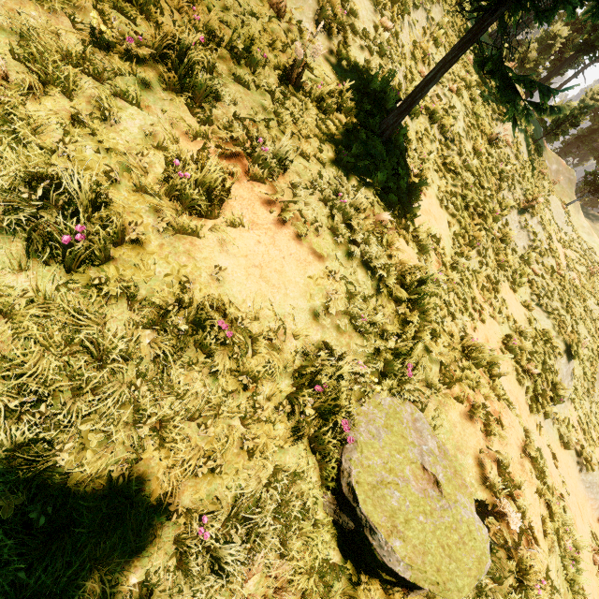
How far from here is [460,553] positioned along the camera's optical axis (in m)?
2.39

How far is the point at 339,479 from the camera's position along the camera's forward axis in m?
2.73

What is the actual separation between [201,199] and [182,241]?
0.41 metres

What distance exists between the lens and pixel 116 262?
2.36 metres

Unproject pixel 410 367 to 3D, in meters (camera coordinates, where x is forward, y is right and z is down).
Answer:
(3.54, 1.31, 0.80)

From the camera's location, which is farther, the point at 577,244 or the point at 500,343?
the point at 577,244

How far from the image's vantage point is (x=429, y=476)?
2822 millimetres

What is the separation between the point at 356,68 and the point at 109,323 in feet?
20.1

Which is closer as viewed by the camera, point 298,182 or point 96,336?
point 96,336

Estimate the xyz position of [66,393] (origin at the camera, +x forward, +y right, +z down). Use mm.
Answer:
(1975, -1533, 620)

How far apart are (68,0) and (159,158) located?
5.18 ft

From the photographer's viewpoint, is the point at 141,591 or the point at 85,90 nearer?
the point at 141,591

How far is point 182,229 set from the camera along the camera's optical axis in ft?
8.68

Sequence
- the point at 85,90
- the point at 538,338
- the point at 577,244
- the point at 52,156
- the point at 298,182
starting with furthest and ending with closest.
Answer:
the point at 577,244 > the point at 538,338 > the point at 298,182 > the point at 85,90 > the point at 52,156

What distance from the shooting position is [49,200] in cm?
223

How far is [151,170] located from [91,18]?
1.56 metres

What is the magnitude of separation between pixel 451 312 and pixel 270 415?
3.79 meters

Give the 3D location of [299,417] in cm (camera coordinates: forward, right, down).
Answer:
(288, 0, 114)

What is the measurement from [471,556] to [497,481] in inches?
53.5

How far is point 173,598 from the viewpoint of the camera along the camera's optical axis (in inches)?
76.2

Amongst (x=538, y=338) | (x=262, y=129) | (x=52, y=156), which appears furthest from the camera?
(x=538, y=338)

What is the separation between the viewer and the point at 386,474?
2.72 metres

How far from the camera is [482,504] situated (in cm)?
314
